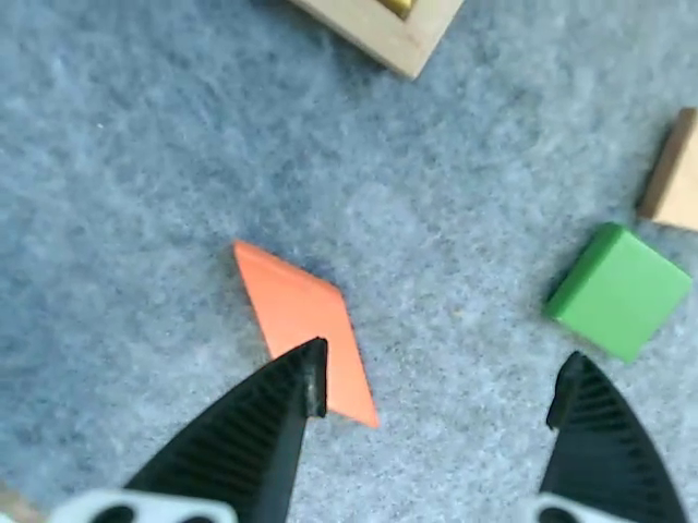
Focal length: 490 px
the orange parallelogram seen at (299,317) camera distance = 0.141m
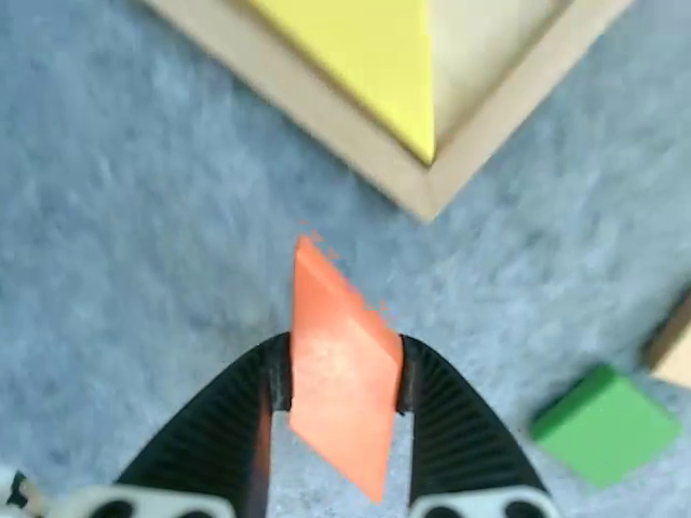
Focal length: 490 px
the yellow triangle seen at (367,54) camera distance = 0.112m
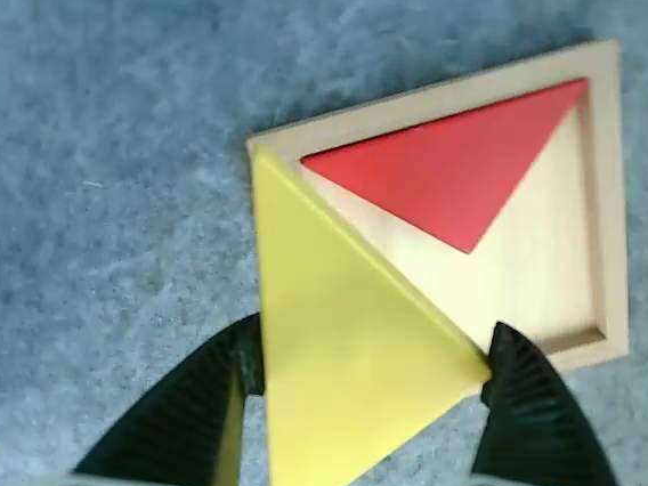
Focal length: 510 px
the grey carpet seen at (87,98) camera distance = 0.159m
